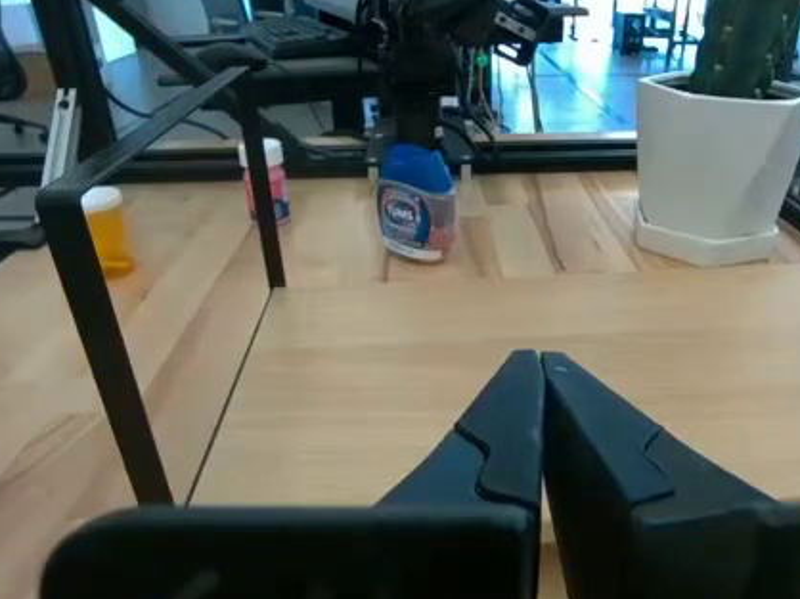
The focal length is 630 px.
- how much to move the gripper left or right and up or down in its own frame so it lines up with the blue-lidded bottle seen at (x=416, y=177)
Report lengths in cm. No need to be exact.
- You'd move 7 centimetres to the left and 5 centimetres down.
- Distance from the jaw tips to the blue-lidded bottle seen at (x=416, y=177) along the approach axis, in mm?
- 393 millimetres from the fingertips.
